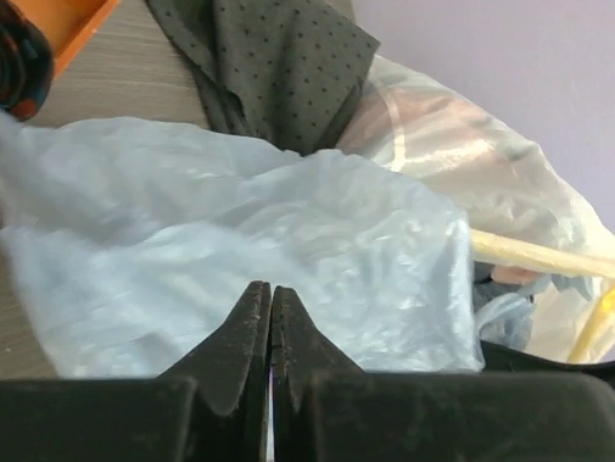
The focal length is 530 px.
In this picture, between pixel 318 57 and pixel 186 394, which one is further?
pixel 318 57

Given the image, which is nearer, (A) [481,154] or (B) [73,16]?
(B) [73,16]

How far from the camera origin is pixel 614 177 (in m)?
0.673

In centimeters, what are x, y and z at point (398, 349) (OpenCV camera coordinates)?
(6.1, 7.9, 35.7)

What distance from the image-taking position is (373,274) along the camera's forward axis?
1.153 ft

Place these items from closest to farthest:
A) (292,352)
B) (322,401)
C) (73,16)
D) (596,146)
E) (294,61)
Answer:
(322,401) < (292,352) < (73,16) < (294,61) < (596,146)

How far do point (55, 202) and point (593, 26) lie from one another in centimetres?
66.5

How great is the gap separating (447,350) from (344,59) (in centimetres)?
34.4

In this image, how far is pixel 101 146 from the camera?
0.294 meters

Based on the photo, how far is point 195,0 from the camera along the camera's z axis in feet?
1.641

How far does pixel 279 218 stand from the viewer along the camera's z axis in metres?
0.333

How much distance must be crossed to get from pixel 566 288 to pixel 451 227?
24.4 centimetres

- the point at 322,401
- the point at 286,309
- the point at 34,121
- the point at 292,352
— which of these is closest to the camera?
the point at 322,401

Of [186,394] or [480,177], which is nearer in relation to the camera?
[186,394]

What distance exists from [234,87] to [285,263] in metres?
0.243

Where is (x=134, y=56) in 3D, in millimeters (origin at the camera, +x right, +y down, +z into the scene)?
(-158, -159, 470)

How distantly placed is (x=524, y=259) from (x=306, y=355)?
395 millimetres

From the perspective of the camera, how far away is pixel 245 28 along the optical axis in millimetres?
529

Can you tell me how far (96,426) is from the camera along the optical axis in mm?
32

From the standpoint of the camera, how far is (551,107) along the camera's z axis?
0.703m

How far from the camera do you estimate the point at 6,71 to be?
33.2 cm

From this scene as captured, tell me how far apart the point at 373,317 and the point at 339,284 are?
3.4 cm

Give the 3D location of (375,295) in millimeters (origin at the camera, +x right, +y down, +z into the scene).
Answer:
(44, 43, 351)
